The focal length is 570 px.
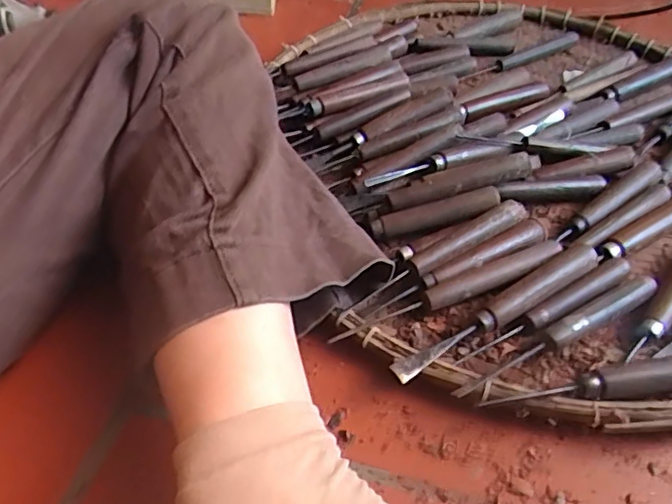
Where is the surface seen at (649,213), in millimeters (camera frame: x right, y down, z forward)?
(256, -32, 466)

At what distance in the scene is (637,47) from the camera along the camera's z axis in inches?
25.57

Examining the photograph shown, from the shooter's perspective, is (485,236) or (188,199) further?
(485,236)

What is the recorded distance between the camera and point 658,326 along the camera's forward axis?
1.294 feet

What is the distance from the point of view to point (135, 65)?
1.165ft

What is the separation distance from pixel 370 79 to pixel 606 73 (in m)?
0.27

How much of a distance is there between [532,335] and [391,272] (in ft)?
0.37

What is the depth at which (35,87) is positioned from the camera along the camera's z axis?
34.2 centimetres

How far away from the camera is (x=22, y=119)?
13.07 inches

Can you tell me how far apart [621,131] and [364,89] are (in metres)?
0.25

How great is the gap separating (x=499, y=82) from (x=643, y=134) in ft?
0.49

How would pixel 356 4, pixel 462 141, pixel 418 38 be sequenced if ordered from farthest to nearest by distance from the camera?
pixel 356 4, pixel 418 38, pixel 462 141

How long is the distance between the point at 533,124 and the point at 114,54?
1.198 feet

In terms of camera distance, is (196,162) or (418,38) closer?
(196,162)

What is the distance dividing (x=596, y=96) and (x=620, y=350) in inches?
12.29

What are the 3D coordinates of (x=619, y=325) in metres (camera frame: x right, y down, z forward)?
(0.201, 0.052, 0.405)

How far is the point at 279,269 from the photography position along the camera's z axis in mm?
325

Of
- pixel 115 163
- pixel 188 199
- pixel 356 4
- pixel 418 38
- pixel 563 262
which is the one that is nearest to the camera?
pixel 188 199

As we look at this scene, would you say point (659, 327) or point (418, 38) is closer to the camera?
point (659, 327)

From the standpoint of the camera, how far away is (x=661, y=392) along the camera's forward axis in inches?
14.09

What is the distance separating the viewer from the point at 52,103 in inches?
13.44

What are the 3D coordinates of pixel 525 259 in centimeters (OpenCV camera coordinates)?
(14.1, 0.6, 42.6)

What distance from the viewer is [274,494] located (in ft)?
0.76
